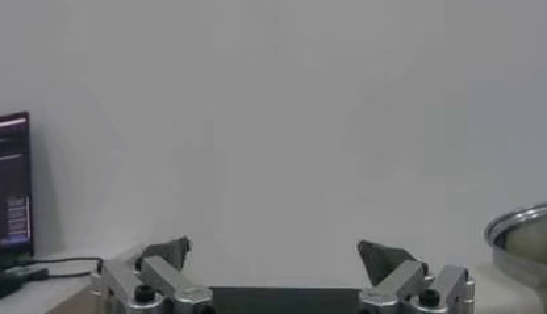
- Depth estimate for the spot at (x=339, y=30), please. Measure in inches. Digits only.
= 26.9
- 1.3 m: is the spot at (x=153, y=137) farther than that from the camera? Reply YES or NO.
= NO
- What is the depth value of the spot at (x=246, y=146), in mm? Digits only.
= 719
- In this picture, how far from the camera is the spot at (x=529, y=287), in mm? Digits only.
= 326
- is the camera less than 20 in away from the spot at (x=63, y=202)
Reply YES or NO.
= NO
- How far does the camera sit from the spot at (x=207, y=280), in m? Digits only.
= 0.739
